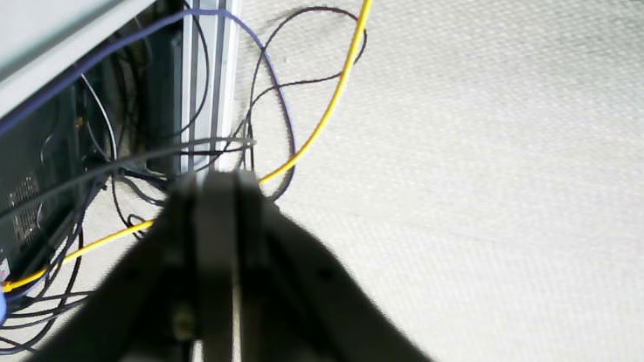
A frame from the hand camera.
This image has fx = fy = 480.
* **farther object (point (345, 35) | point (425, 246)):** point (425, 246)
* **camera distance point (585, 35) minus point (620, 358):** -9.1 in
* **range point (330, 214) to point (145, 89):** 11.8 in
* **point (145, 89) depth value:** 22.4 in
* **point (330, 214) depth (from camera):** 27.1 in
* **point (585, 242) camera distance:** 27.6 in
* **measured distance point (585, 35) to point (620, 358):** 20.4 in
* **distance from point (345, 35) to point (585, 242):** 16.6 in
